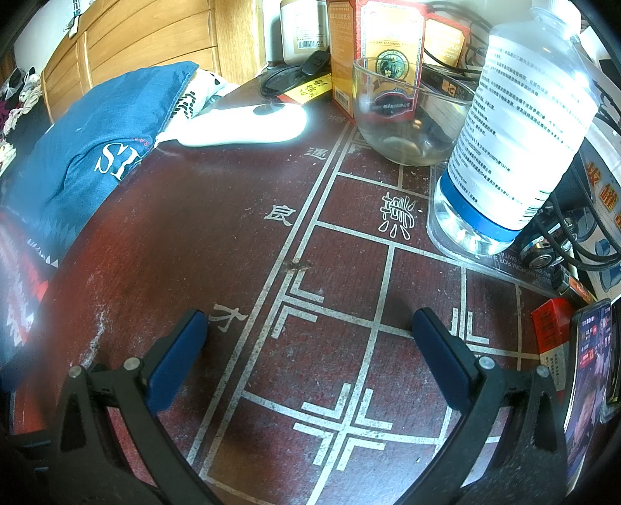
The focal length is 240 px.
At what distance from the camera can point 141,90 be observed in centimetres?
22.0

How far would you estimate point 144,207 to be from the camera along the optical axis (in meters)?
0.151

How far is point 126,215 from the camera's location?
147mm

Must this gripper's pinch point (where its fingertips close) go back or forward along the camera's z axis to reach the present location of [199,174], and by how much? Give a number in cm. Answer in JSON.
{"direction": "forward", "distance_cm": 3.8}

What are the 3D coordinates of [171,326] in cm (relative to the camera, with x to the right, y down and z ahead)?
(-7.0, 3.7, 10.4)

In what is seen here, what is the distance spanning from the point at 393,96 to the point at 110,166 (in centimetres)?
30.9

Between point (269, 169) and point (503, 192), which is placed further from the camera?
point (269, 169)

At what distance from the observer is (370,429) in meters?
0.079

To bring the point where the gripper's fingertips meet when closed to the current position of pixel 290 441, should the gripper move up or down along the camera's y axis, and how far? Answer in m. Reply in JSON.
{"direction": "down", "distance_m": 0.042}

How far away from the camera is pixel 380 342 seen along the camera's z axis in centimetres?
10.1

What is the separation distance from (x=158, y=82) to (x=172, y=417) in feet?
1.290

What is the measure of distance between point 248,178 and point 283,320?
0.105 meters

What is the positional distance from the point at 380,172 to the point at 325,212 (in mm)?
60

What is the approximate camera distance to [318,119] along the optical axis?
0.695 ft

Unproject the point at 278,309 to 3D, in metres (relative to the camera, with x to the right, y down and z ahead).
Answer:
(-0.014, 0.026, 0.111)

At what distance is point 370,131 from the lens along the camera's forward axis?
16.0 cm

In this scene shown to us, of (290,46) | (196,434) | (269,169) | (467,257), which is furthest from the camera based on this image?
(290,46)

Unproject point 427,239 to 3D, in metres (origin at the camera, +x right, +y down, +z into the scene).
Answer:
(0.071, -0.008, 0.132)

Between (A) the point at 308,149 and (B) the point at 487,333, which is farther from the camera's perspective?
(A) the point at 308,149

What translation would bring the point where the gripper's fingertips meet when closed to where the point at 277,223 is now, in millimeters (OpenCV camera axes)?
(-19, -54, 10)

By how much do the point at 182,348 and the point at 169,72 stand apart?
1.265ft

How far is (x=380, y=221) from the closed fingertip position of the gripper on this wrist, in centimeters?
7.0

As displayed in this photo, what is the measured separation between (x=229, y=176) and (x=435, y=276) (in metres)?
0.152

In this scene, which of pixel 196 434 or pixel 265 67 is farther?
pixel 265 67

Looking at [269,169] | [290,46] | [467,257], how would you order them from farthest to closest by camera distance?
1. [290,46]
2. [269,169]
3. [467,257]

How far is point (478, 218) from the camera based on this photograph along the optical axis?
4.12 inches

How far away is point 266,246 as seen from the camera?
131 millimetres
